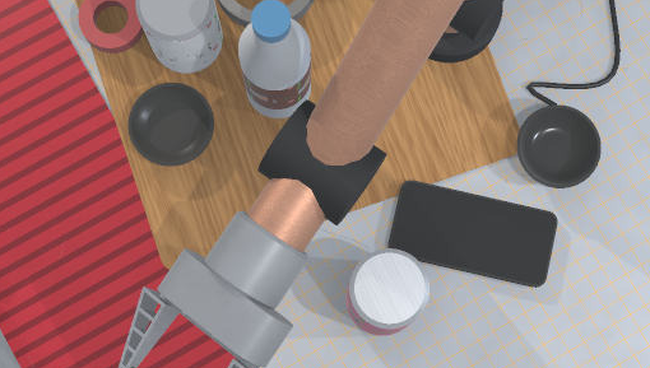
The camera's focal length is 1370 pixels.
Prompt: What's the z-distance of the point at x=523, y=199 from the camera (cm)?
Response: 125 centimeters

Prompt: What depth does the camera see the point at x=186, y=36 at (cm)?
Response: 115 centimeters

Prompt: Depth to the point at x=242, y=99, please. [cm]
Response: 126 centimeters

